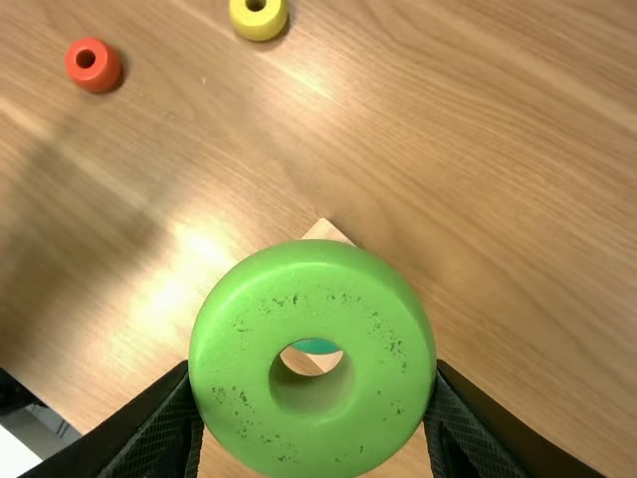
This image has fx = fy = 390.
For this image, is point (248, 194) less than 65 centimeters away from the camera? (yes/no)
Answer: Yes
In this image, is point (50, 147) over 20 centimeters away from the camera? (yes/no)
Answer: Yes
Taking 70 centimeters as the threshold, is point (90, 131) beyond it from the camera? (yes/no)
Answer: No
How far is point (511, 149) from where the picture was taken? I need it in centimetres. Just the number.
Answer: 30.8
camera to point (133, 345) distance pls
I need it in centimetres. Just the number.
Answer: 31.4
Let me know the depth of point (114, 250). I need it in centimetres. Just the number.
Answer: 32.3
